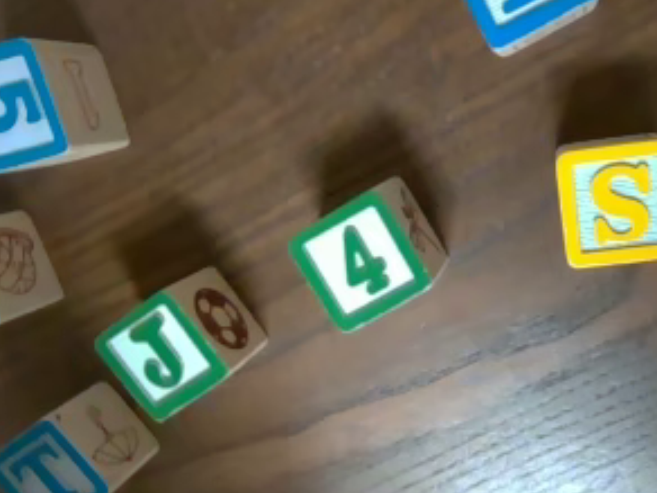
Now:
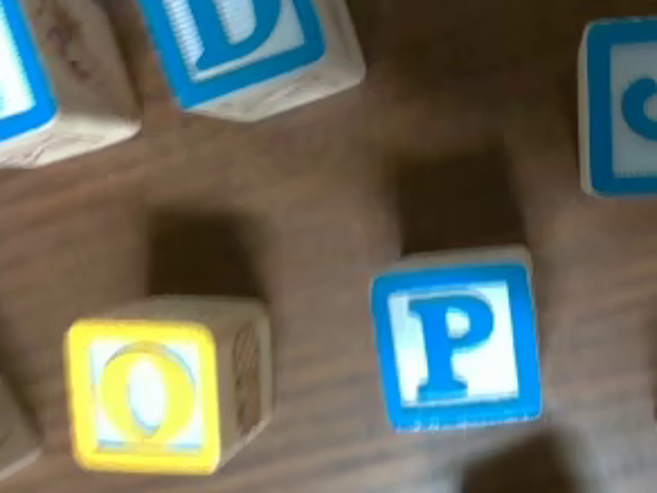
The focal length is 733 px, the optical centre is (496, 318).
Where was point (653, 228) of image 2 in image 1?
[101, 182]
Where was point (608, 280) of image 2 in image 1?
[85, 223]
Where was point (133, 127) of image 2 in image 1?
out of view
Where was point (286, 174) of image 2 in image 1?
out of view
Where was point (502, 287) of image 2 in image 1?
out of view
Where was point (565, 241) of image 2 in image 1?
[49, 202]
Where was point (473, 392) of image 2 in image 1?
out of view
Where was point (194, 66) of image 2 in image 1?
out of view
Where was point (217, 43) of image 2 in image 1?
out of view
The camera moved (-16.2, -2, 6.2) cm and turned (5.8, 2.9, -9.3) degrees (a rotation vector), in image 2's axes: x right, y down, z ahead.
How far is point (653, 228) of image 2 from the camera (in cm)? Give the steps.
In image 1: (101, 182)
Lens distortion: small
Corrected for the turn = (101, 182) rotated by (-5.8, -2.9, 9.3) degrees = (81, 189)
Disparity in x = 81 - 653 = -572 px
Pixels from centre = 81 - 496 = -415 px
Depth = (focal length × move right - pixels from centre × move ahead) / disparity = (733 × (-16.2) - (-415) × 6.2) / (-572) = (-11874.6 - (-2573)) / (-572) = -9301.6 / (-572) = 16.3 cm
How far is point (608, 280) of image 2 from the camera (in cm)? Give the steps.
In image 1: (85, 223)
Lens distortion: small
Corrected for the turn = (85, 223) rotated by (-5.8, -2.9, 9.3) degrees = (56, 227)
Disparity in x = 56 - 608 = -552 px
Pixels from centre = 56 - 496 = -440 px
Depth = (focal length × move right - pixels from centre × move ahead) / disparity = (733 × (-16.2) - (-440) × 6.2) / (-552) = (-11874.6 - (-2728)) / (-552) = -9146.6 / (-552) = 16.6 cm
